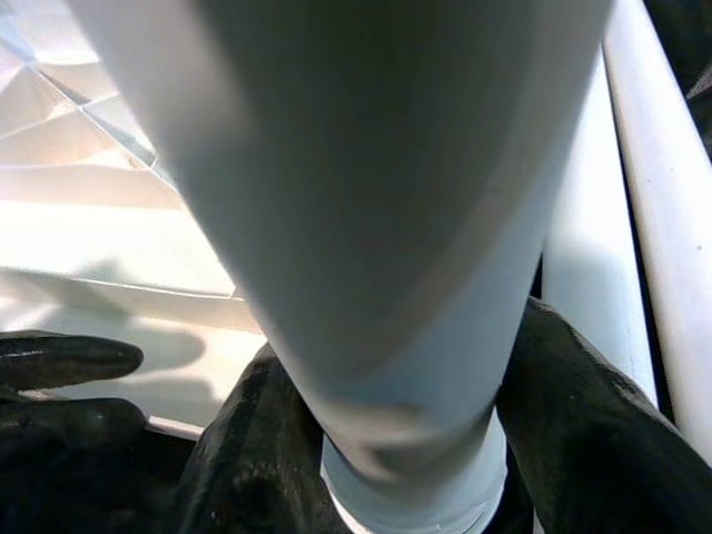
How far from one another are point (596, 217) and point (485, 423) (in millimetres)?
147

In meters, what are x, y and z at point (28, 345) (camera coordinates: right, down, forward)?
(-0.124, 0.032, 0.170)

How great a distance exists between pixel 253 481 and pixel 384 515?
4.2cm

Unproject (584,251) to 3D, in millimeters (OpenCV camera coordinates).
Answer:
(92, -3, 182)

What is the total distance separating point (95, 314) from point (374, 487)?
0.714 ft

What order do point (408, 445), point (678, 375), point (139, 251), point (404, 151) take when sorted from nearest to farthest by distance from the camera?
point (404, 151) → point (408, 445) → point (678, 375) → point (139, 251)

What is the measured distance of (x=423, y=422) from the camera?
0.212 feet

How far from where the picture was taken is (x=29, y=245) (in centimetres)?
27.1

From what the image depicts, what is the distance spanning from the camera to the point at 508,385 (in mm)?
71

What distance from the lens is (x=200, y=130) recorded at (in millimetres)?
44

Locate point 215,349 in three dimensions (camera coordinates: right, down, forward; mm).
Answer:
(-70, 44, 224)

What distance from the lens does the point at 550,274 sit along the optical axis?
0.182 metres

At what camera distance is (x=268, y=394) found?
0.211 feet

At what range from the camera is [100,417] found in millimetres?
164

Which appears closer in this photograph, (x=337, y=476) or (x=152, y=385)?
(x=337, y=476)

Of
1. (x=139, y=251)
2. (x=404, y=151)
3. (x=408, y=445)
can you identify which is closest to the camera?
(x=404, y=151)

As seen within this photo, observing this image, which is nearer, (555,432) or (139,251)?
(555,432)

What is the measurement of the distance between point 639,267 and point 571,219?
0.119 feet

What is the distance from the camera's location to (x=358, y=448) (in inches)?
2.76

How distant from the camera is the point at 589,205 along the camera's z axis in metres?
0.194

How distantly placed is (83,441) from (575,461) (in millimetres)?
168

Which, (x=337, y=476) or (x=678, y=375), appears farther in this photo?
(x=678, y=375)

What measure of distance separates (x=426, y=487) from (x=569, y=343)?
1.45 inches
